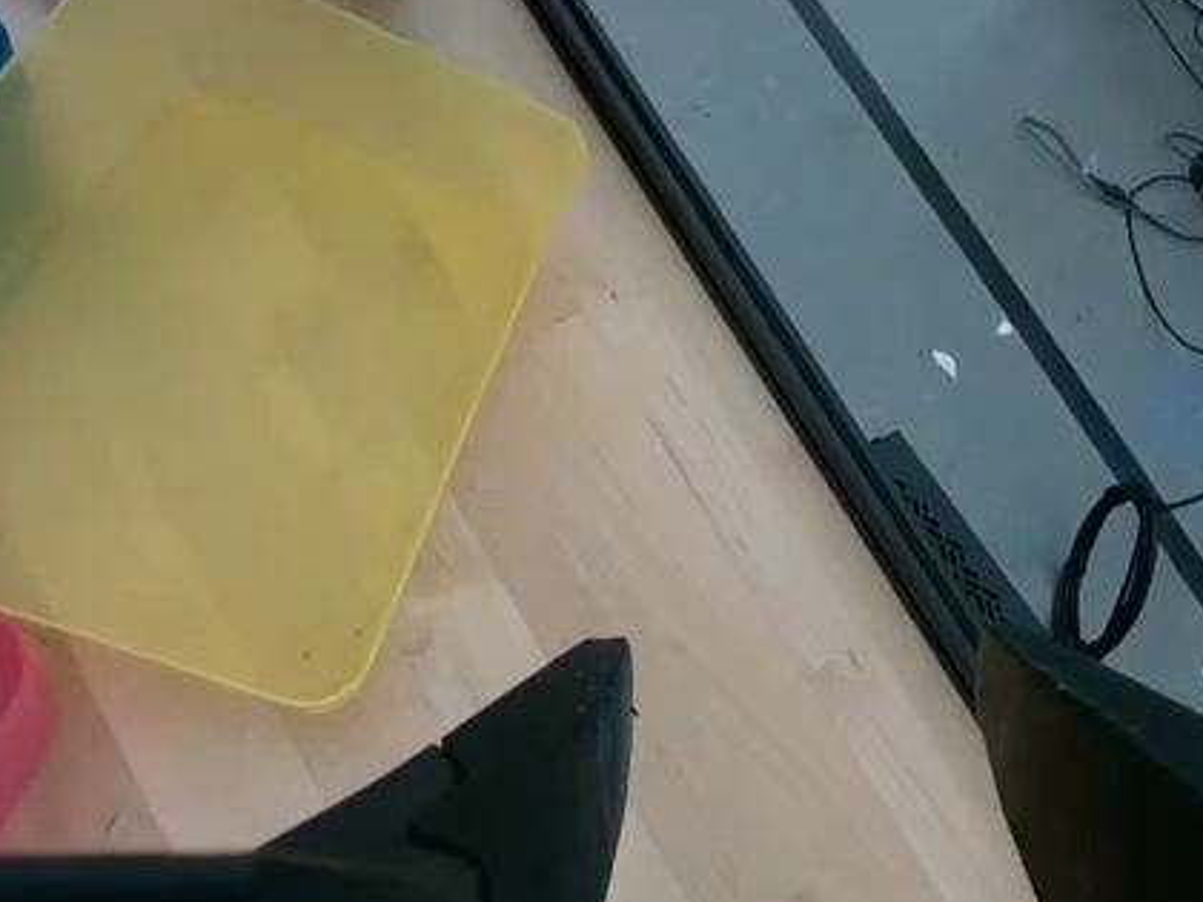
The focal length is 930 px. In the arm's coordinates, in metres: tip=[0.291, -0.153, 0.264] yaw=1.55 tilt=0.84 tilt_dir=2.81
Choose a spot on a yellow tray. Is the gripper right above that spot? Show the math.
Yellow tray: pixel (199, 413)
Where the gripper would land: (512, 837)
Gap right in the picture: about -0.134 m
Gap up in the picture: about 0.148 m
Picture right, in the arm's axes = (cos(yaw), sin(yaw)) = (cos(1.55), sin(1.55)) = (0.021, 1.000)
Picture up, in the arm's axes = (-sin(yaw), cos(yaw)) = (-1.000, 0.021)
Move = gap right * picture right + gap up * picture up = -0.134 * (0.021, 1.000) + 0.148 * (-1.000, 0.021) = (-0.151, -0.131) m
Target = tip + move = (0.291, -0.153) + (-0.151, -0.131) = (0.140, -0.284) m
Length of the move = sqrt((-0.151)^2 + (-0.131)^2) = 0.200 m
Lined up (within 0.02 m)? 0.200 >= 0.02, so no
